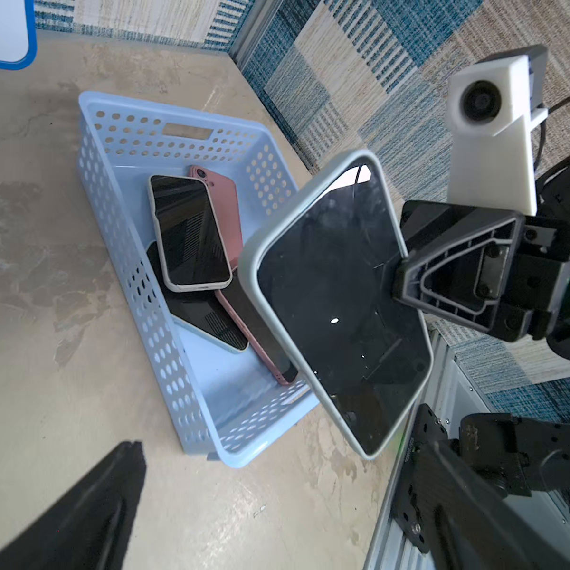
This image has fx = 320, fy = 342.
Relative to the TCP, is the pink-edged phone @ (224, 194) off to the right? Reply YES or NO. NO.
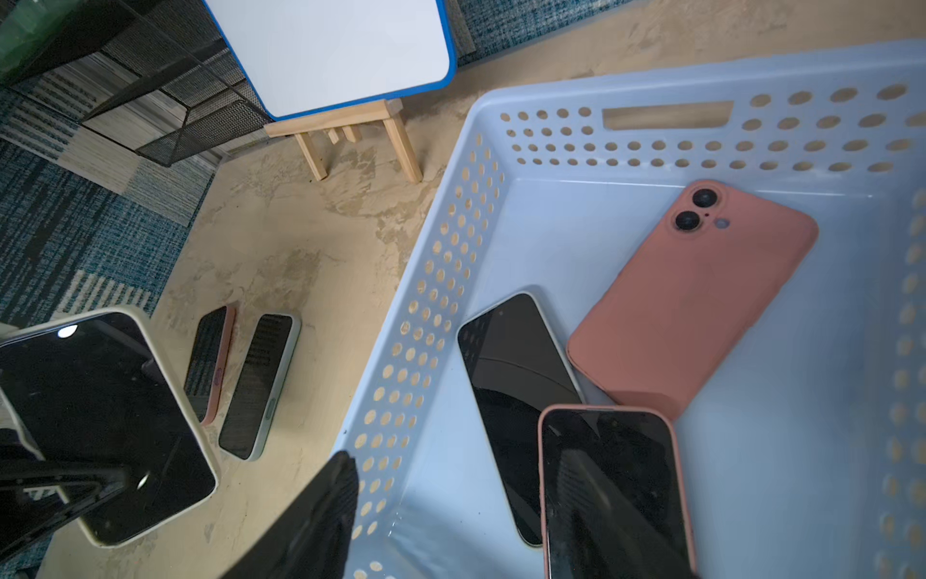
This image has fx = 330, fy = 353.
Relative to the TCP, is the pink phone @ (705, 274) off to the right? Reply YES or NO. YES.
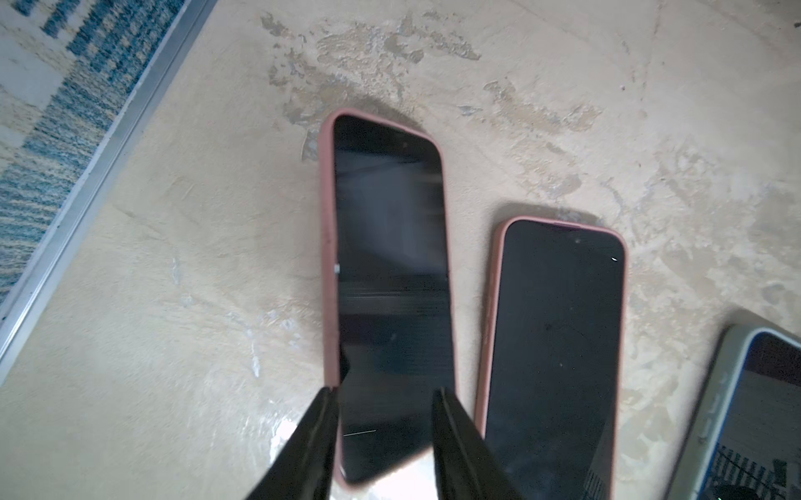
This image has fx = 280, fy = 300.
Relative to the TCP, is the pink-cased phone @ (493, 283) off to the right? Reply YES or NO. YES.
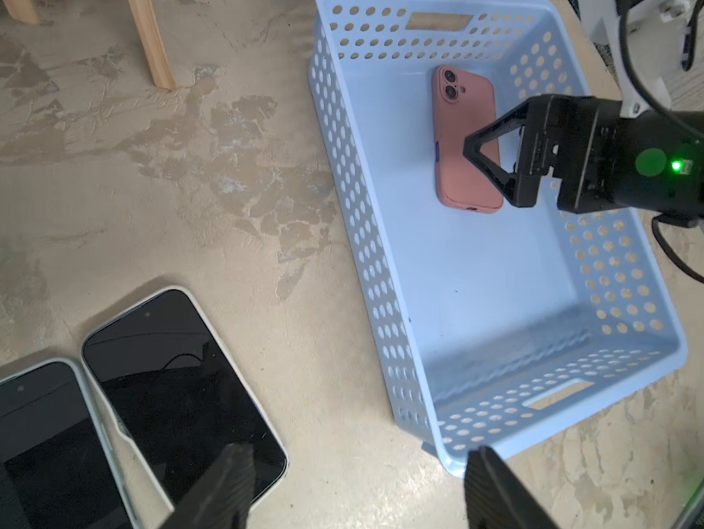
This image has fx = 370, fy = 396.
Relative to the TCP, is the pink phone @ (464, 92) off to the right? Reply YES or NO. YES.
